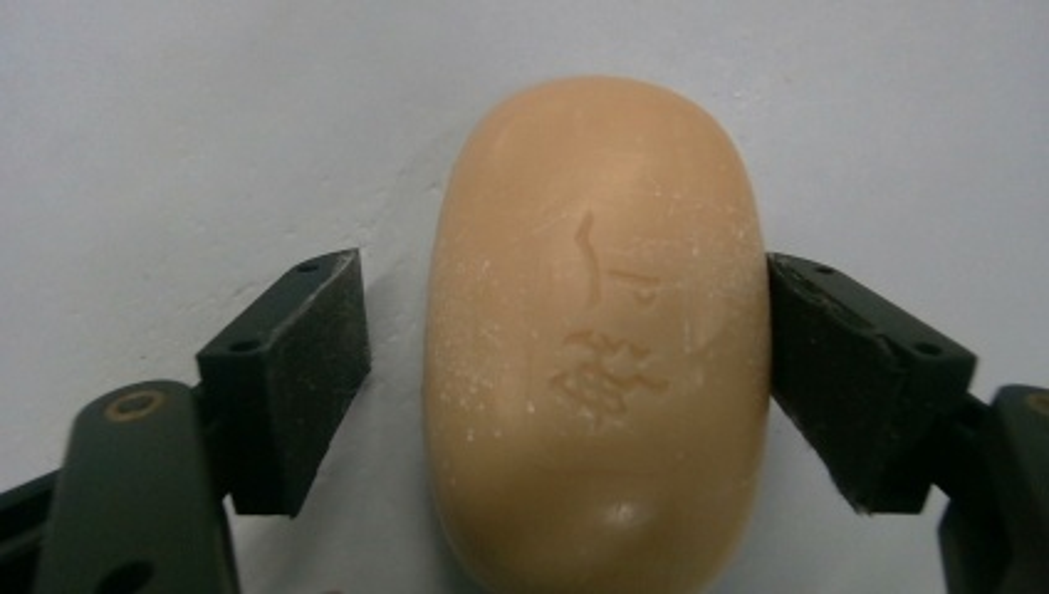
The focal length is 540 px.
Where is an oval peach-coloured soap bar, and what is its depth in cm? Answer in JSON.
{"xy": [599, 318], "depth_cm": 7.3}
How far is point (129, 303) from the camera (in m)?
0.107
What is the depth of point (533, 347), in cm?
7.4
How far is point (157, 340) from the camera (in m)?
0.106
